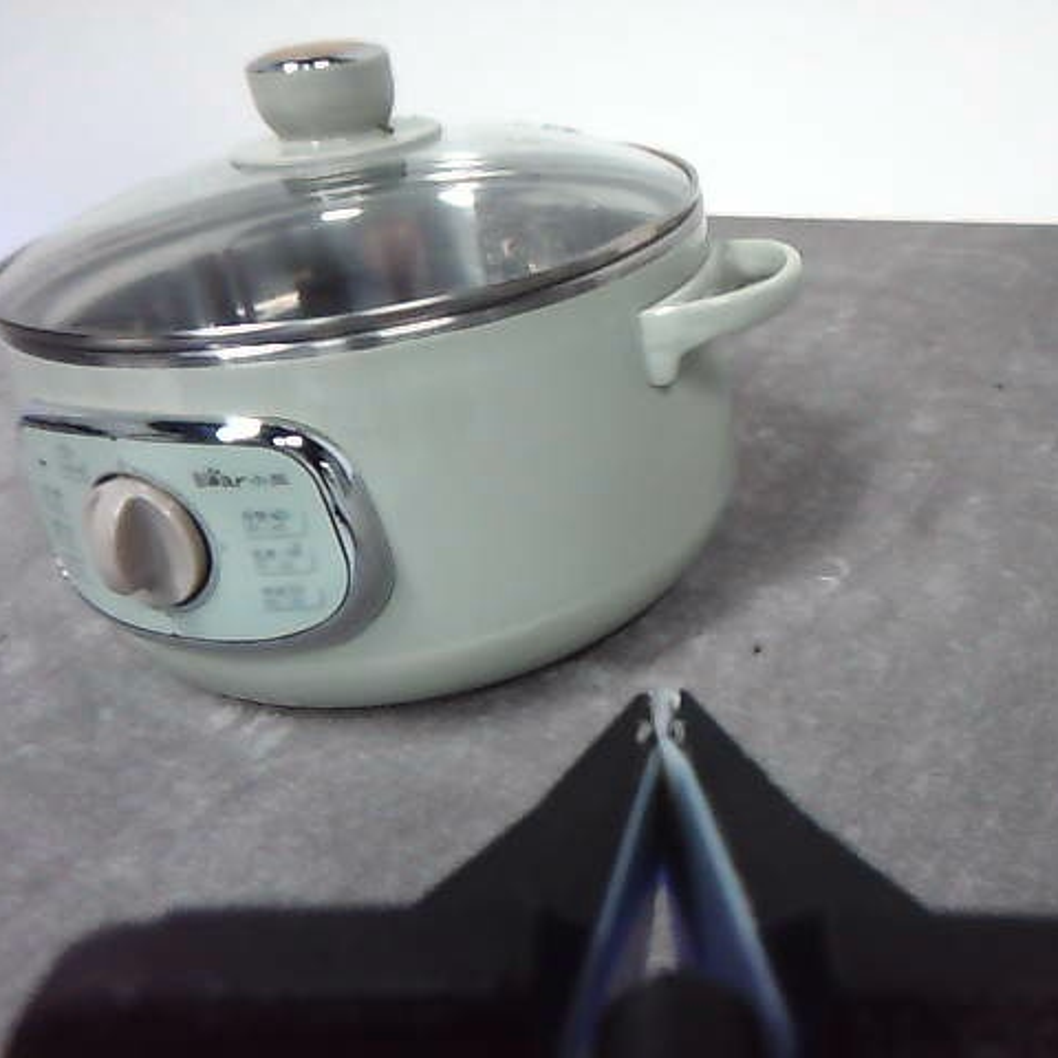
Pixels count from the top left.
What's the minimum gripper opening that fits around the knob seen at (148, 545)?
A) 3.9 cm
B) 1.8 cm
A
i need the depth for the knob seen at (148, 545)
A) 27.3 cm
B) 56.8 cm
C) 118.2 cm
A
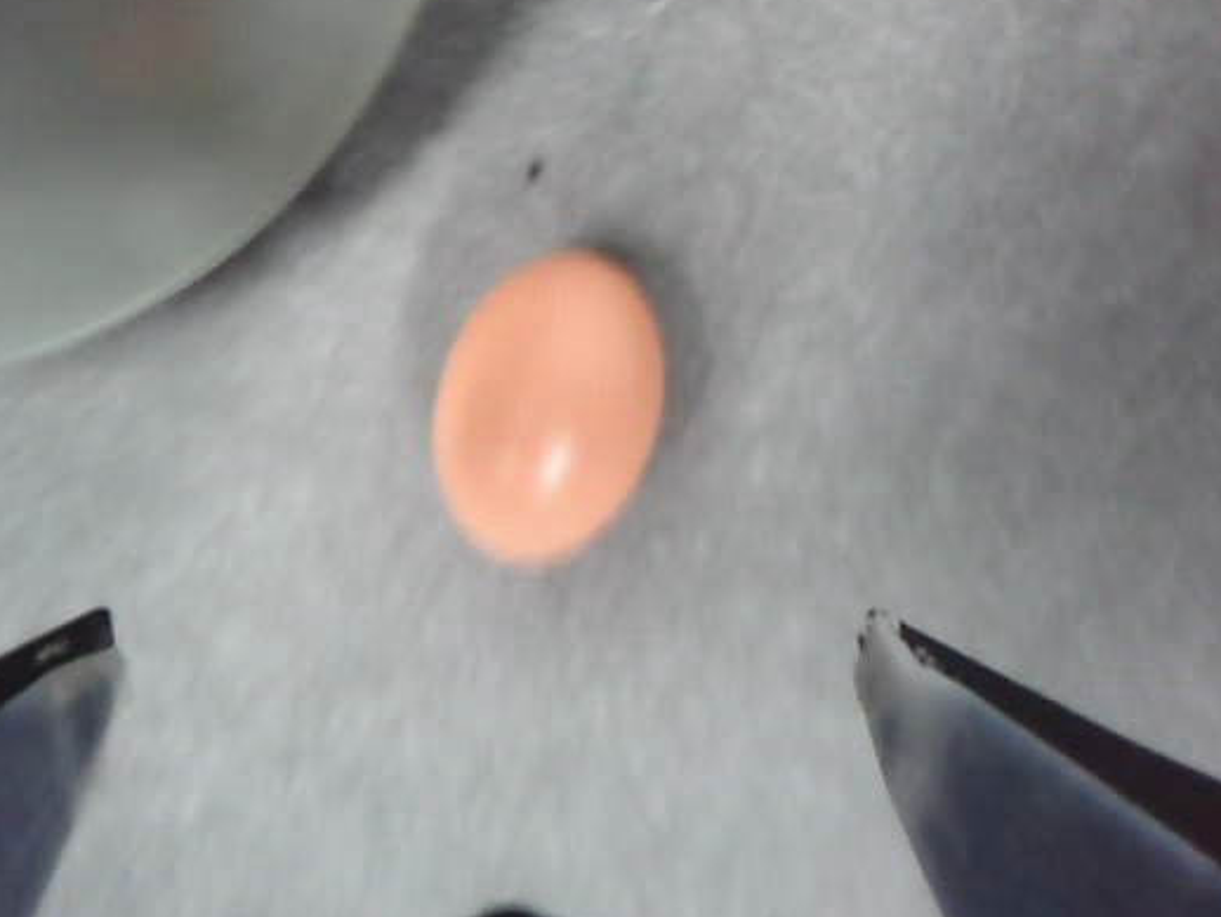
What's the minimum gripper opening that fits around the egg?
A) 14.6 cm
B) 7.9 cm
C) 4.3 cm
C
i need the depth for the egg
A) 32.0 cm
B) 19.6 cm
B
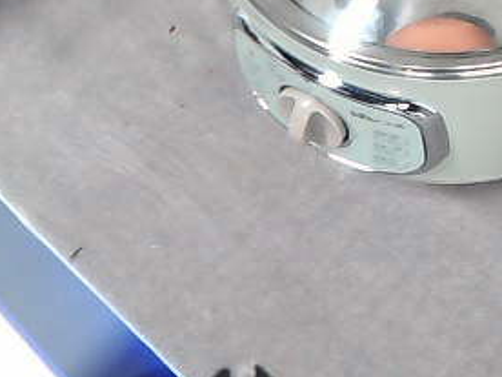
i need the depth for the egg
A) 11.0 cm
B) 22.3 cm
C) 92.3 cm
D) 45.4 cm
D
